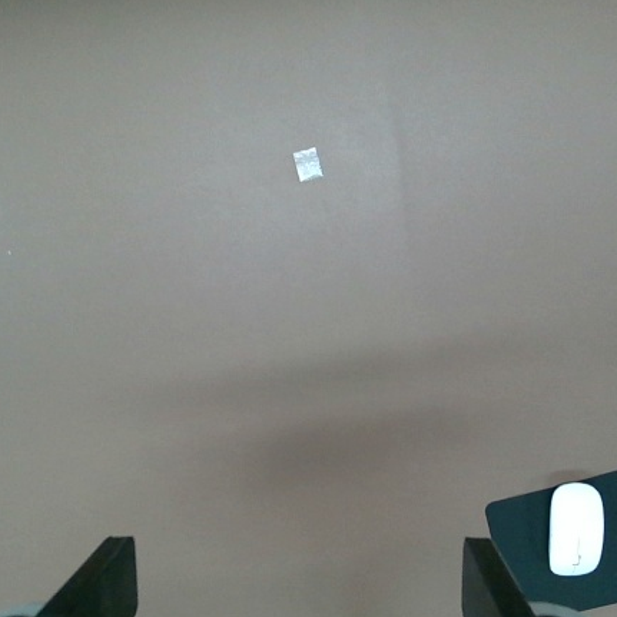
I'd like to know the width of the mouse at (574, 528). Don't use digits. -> fifty-eight millimetres
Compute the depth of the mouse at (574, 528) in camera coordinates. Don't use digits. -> six hundred fourteen millimetres
